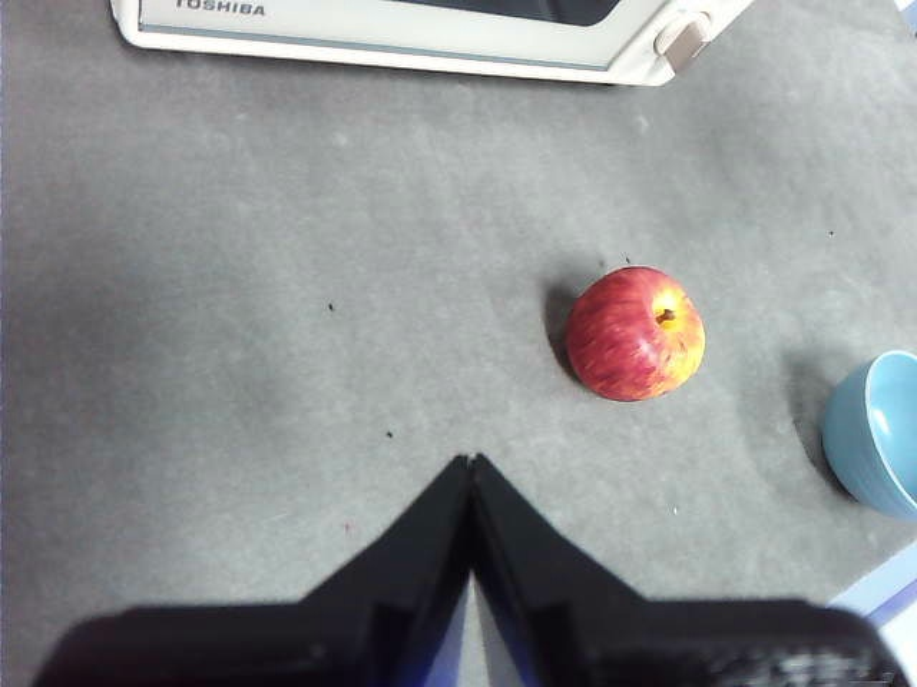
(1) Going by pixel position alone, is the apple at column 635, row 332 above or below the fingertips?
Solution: Above
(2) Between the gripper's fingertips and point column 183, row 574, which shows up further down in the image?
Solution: Point column 183, row 574
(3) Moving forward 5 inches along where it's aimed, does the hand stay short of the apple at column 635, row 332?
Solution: Yes
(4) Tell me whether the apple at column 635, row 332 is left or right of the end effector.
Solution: Right
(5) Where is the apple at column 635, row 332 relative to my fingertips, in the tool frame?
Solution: Right: 3.5 inches, down: 1.8 inches, forward: 9.0 inches
